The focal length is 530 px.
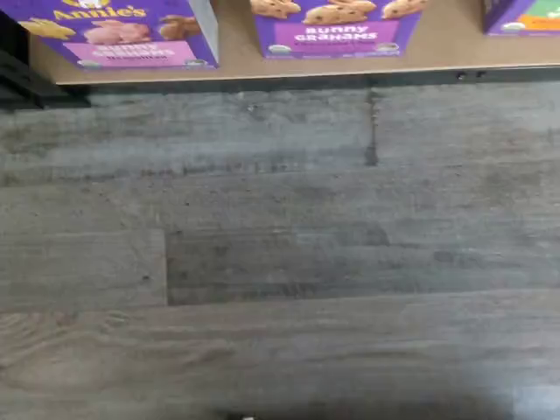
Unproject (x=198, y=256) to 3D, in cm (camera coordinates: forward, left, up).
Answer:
(58.6, 10.0, -4.1)

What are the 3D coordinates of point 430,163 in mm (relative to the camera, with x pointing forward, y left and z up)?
(584, -158, 62)

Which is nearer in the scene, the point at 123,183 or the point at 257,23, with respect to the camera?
the point at 257,23

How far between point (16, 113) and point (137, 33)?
265mm

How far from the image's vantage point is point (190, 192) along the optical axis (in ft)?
1.943

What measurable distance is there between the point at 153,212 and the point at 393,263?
0.272 meters

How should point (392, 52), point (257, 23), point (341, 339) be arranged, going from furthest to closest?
1. point (341, 339)
2. point (392, 52)
3. point (257, 23)

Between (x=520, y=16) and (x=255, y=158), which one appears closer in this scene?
(x=520, y=16)

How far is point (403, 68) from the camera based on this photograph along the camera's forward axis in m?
0.527

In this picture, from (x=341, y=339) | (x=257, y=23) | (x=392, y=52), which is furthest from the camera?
(x=341, y=339)

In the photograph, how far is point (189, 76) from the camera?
1.746 feet

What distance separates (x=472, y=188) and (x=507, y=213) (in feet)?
0.146

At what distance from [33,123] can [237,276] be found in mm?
292

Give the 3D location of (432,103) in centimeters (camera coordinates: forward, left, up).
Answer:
(59.0, -16.2, 12.9)

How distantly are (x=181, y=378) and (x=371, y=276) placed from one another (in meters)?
0.235

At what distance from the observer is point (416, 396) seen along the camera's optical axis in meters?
0.563

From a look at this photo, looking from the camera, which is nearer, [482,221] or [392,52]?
[392,52]

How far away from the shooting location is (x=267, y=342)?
576 millimetres

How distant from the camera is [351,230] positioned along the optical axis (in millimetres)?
581

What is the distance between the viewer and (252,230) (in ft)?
1.921

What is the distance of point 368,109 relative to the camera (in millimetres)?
592

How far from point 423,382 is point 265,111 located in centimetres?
34.2

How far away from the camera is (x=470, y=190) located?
58.0 centimetres
